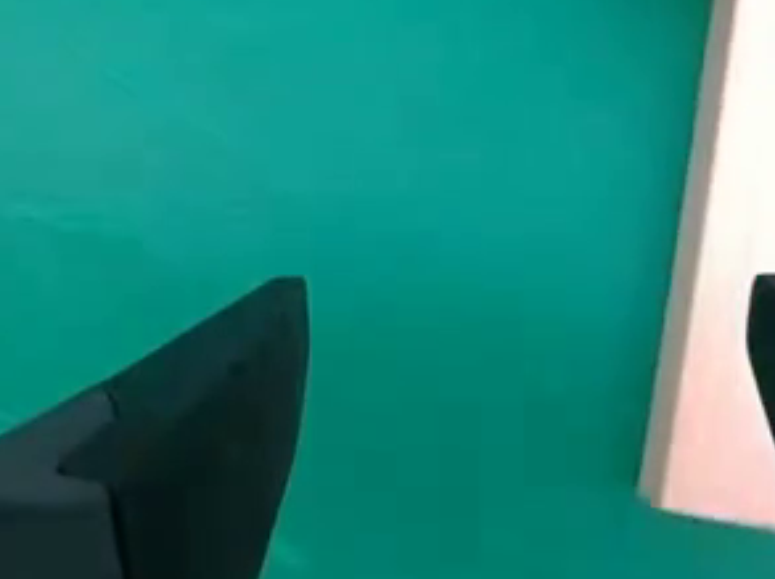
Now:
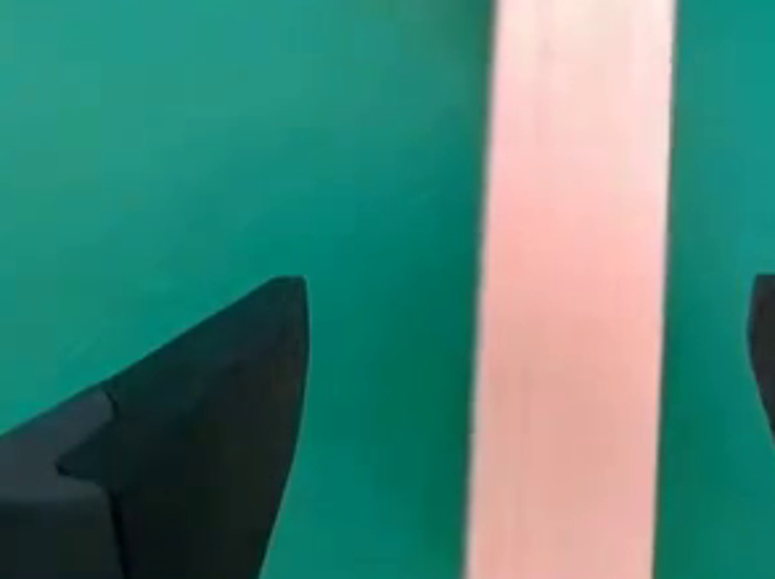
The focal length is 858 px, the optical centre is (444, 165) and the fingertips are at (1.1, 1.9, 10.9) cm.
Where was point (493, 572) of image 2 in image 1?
[684, 474]
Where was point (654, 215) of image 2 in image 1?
out of view
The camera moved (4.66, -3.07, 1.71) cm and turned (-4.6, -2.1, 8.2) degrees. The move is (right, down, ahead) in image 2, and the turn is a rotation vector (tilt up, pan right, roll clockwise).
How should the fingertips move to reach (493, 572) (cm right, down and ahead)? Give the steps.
Match in image 1: (684, 474)
Lens distortion: small
With the camera's turn undone = (684, 474) rotated by (4.6, 2.1, -8.2) degrees = (749, 363)
Parallax in x = 749 − 493 = 256 px
Pixels from centre = 749 − 444 = 305 px
Depth = (focal length × move right − pixels from centre × move ahead) / parallax = (858 × 4.66 − 305 × 1.71) / 256 = (3998.28 − 521.55) / 256 = 3476.73 / 256 = 13.6 cm
Right of the camera = (x − centre x) × depth / focal length = (493 − 444) × 13.6 / 858 = 0.8 cm
Down from the camera = (y − centre y) × depth / focal length = (572 − 165) × 13.6 / 858 = 6.5 cm
Offset = (right, down, depth) − fingertips = (0.8, 6.5, 13.6) − (1.1, 1.9, 10.9) = (-0.3, 4.6, 2.7) cm
Would closing now pinch that exact spot? no
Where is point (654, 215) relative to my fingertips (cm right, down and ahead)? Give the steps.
Match in image 1: out of view, so can't triangulate
Depth by eye ≈ 13.6 cm
Right of the camera = (x − centre x) × depth / focal length = (654 − 444) × 13.6 / 858 = 3.3 cm
Down from the camera = (y − centre y) × depth / focal length = (215 − 165) × 13.6 / 858 = 0.8 cm
Offset = (right, down, depth) − fingertips = (3.3, 0.8, 13.6) − (1.1, 1.9, 10.9) = (2.2, -1.1, 2.7) cm
Would closing now pinch that exact spot? no
